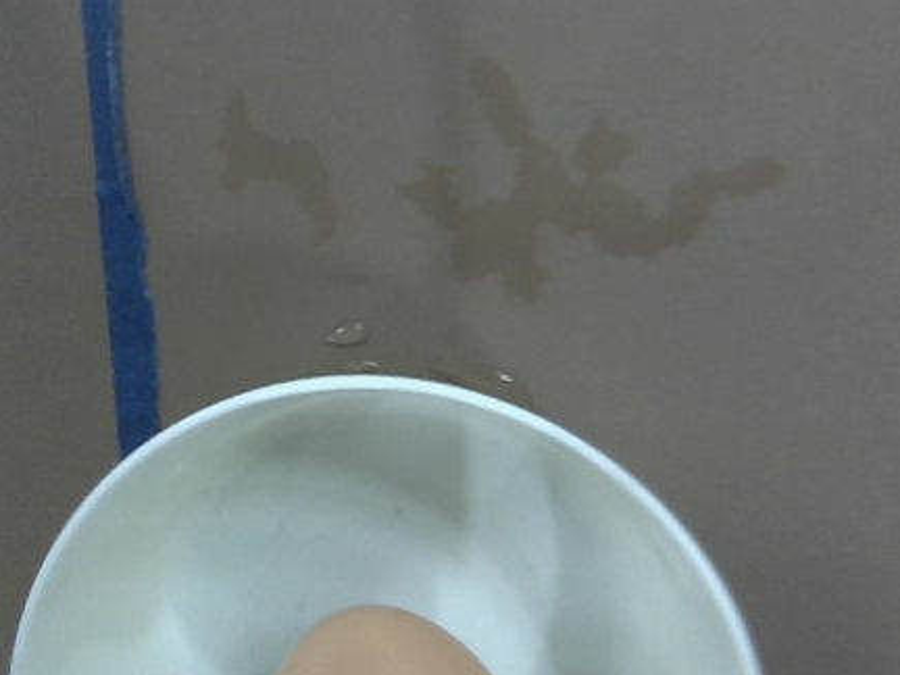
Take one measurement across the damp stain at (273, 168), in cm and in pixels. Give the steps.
Actual size ≈ 2.8 cm
Endpoints: (220, 133), (337, 211)
Apparent size = √((337 − 220)² + (211 − 133)²) = 141 px
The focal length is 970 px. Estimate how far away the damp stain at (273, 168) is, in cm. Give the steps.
Distance from the camera = focal length × actual size / apparent size = 970 × 2.8 / 141 = 19.3 cm
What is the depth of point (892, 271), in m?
0.178
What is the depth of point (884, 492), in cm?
18.2
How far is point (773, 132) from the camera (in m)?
0.179
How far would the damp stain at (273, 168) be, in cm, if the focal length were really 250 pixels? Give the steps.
Distance from the camera = focal length × actual size / apparent size = 250 × 2.8 / 141 = 5.0 cm
